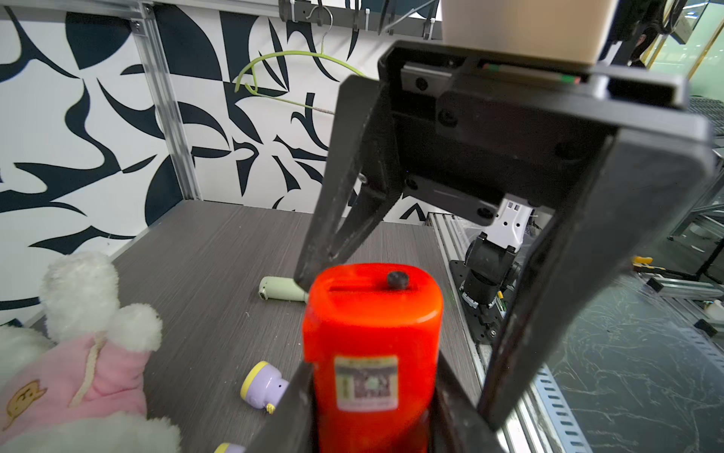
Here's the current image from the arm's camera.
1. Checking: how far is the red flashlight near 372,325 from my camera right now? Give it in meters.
0.058
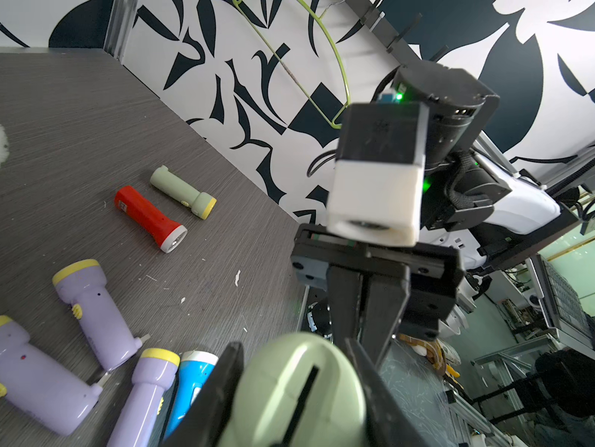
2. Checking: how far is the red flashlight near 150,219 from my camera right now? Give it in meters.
0.391
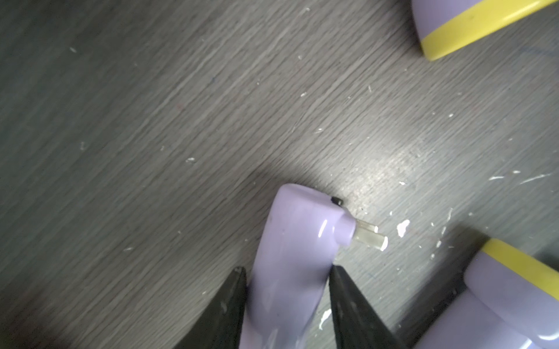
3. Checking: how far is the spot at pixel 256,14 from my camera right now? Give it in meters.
0.094
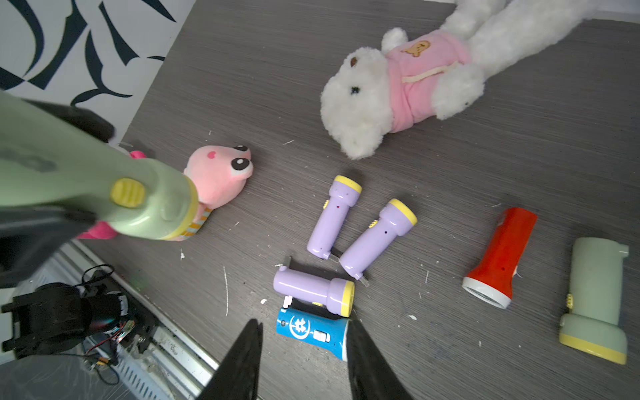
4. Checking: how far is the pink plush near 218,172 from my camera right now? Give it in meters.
0.357
